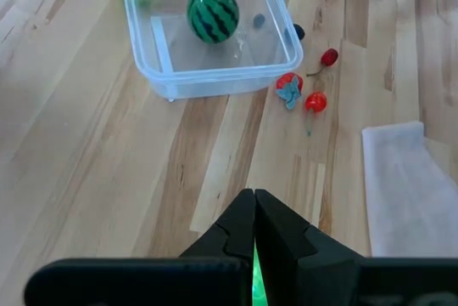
The gripper is lined up with the toy watermelon once it moves 3.6 centimeters left and 9.9 centimeters up.
In the gripper's forward direction, the gap from the tips to the toy watermelon measures 24.0 centimeters.
